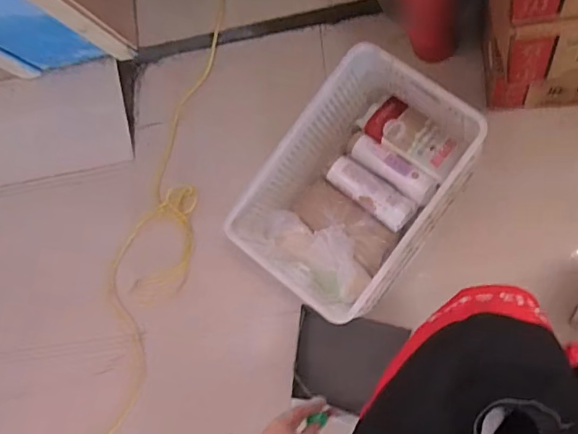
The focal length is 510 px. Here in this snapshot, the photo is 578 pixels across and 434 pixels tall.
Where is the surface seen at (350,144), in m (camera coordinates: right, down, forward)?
(0.158, -0.184, 1.289)

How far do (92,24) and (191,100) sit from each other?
30.5cm

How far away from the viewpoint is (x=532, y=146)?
1.241 m

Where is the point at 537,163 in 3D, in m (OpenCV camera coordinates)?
(0.657, -0.143, 1.263)

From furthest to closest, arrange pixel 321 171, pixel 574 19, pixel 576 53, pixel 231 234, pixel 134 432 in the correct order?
pixel 134 432
pixel 321 171
pixel 231 234
pixel 576 53
pixel 574 19

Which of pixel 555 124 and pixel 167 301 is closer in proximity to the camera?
pixel 555 124

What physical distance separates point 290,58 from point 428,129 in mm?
488

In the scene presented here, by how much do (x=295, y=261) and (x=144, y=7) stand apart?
0.929 m

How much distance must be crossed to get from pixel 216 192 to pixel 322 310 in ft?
1.792

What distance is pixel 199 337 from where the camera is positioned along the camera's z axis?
139.1 cm

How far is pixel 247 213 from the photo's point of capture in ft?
3.762

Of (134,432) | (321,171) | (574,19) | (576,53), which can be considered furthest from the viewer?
(134,432)

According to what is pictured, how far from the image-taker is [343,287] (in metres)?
1.179

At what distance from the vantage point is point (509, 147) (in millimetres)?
1248

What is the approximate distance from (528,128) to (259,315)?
2.750ft

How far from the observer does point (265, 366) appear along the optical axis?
135.2cm

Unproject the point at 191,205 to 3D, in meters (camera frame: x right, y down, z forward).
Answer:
(-0.257, -0.032, 1.458)

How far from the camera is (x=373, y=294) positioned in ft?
3.415

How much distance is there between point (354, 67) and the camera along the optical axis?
45.44 inches

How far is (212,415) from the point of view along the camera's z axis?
1373mm

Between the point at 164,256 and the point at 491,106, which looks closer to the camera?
the point at 491,106

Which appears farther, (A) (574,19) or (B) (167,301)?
(B) (167,301)

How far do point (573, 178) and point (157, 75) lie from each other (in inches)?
47.53
